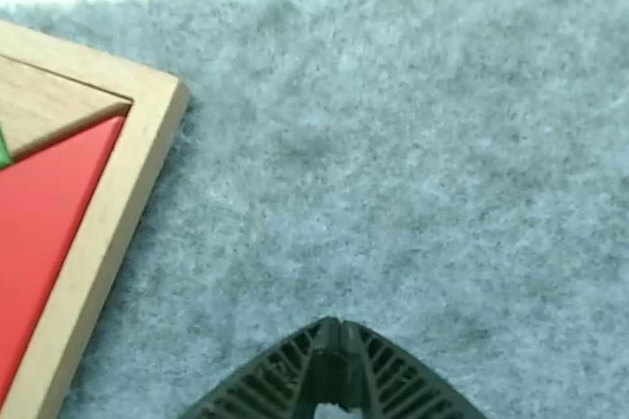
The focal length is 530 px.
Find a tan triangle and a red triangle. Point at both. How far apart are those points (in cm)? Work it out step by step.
Tan triangle: at (43, 107), depth ≈ 14.0 cm
Red triangle: at (37, 197), depth ≈ 13.6 cm
Difference in the image plane ≈ 2.4 cm
Depth difference = 14.0 - 13.6 = 0.4 cm
Straight-line distance = √(difference in the image plane² + depth difference²) = √(2.4² + 0.4²) = 2.4 cm
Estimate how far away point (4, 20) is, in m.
0.156
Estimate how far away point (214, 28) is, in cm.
15.2
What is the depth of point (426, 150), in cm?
14.3
